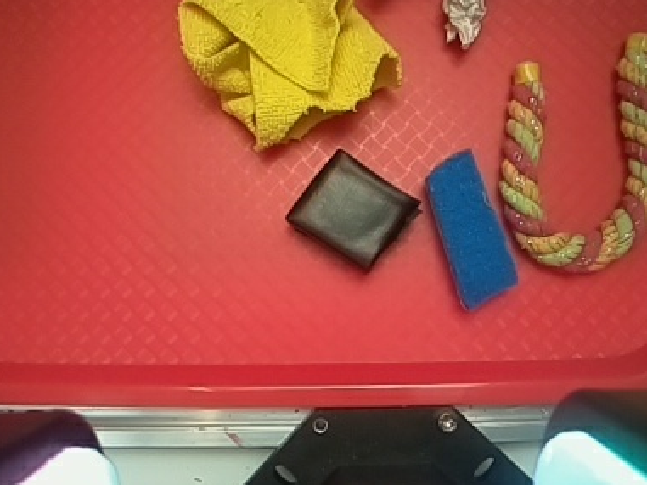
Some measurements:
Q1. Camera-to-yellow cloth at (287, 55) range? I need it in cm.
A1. 26.4

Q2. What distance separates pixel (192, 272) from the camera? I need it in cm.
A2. 29.0

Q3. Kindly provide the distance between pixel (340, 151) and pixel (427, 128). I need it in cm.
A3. 5.4

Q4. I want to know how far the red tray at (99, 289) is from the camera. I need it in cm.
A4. 28.9

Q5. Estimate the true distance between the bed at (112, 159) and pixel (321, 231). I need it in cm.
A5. Not in view.

